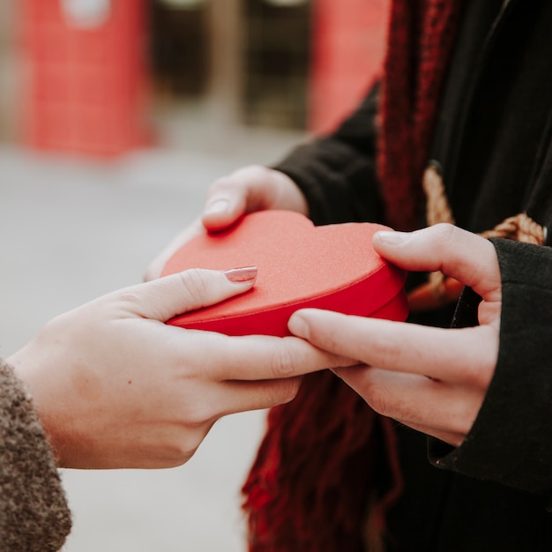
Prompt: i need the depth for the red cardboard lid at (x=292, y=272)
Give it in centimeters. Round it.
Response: Somewhere near 55 cm.

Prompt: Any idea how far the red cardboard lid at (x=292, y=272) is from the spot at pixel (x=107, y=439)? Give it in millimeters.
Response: I'd say 127 mm.

